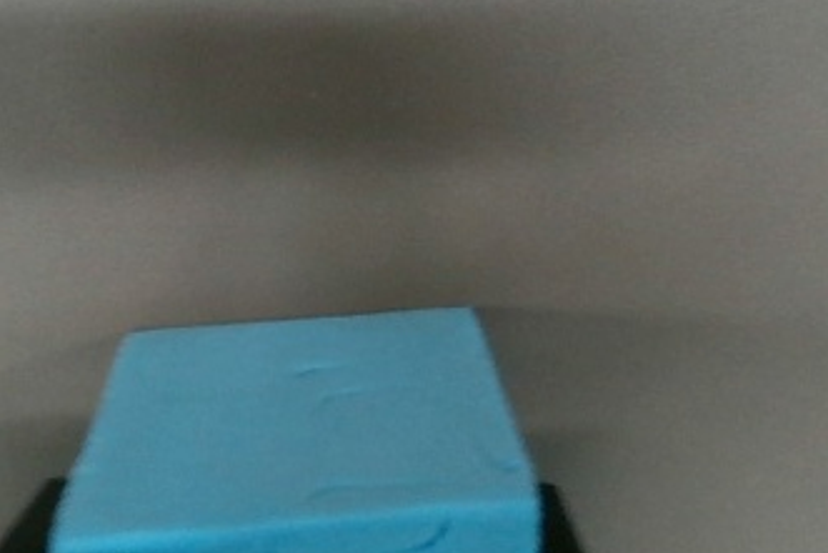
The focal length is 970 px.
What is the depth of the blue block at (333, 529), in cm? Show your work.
Physical size ≈ 5.7 cm
Endpoints: (56, 529), (539, 529)
Size in pixels = 539 − 56 = 483 px
Distance = focal length × physical size / size in pixels = 970 × 5.7 / 483 = 11.4 cm
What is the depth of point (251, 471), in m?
0.125
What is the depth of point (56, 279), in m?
0.167
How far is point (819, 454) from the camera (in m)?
0.187
